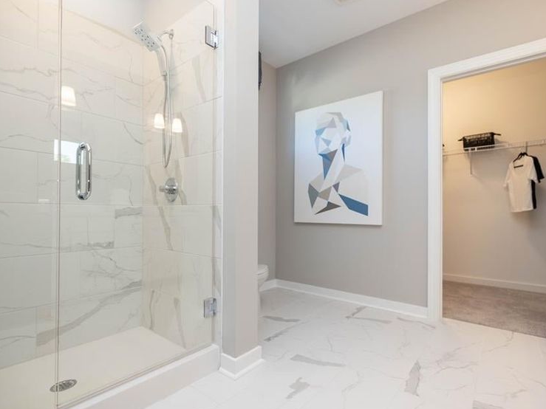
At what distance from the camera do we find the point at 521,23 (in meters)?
1.92

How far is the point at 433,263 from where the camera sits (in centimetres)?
223

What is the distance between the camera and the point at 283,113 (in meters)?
3.38

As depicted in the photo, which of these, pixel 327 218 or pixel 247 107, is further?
pixel 327 218

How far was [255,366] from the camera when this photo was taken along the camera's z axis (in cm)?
163

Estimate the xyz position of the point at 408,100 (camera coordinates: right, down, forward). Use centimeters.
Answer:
(115, -88, 242)

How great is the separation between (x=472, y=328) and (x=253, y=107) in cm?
220

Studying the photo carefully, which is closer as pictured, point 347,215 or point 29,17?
point 29,17

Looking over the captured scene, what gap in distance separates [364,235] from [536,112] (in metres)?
2.45

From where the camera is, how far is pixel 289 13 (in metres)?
2.52

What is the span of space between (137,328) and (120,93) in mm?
1646

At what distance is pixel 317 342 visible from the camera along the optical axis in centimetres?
191

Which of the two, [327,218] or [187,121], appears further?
[327,218]

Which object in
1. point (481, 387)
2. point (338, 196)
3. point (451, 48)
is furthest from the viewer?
point (338, 196)

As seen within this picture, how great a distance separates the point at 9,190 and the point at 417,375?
2.38 meters

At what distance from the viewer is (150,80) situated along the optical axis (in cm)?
214

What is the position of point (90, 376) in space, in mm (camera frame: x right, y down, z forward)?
(-846, 807, 1438)

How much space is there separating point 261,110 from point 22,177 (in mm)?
2204

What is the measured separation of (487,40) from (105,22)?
269 centimetres

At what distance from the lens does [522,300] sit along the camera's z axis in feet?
8.90

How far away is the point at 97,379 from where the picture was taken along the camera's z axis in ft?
4.59

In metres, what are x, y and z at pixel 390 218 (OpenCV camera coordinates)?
(1.03, 0.12, 2.51)

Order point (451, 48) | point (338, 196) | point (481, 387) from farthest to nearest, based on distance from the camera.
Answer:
point (338, 196) → point (451, 48) → point (481, 387)
